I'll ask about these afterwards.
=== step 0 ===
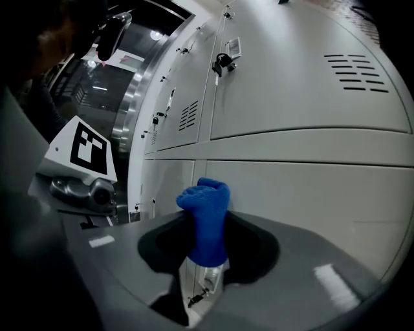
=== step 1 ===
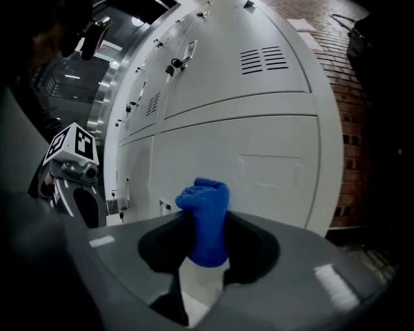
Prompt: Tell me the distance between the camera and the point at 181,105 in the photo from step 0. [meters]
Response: Roughly 0.26 m.

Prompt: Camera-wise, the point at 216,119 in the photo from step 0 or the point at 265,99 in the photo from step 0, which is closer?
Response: The point at 265,99 in the photo from step 0 is closer to the camera.

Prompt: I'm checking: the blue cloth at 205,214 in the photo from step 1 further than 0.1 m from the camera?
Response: no

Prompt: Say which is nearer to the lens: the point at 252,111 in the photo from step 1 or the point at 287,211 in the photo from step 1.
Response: The point at 287,211 in the photo from step 1.

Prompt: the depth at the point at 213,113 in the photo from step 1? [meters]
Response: 0.13 m from the camera.

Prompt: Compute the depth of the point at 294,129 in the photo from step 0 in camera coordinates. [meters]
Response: Somewhere near 0.07 m.

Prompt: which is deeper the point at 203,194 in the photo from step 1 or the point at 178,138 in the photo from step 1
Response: It's the point at 178,138 in the photo from step 1.

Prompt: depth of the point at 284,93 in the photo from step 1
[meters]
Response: Roughly 0.08 m.

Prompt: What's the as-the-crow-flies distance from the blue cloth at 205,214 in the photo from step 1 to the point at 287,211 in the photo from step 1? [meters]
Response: I'd say 0.09 m.

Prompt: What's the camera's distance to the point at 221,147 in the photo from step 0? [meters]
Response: The depth is 0.13 m.

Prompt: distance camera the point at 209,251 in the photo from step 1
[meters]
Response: Estimated at 0.08 m.

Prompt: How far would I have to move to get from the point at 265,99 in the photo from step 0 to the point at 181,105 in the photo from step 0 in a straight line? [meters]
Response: approx 0.24 m

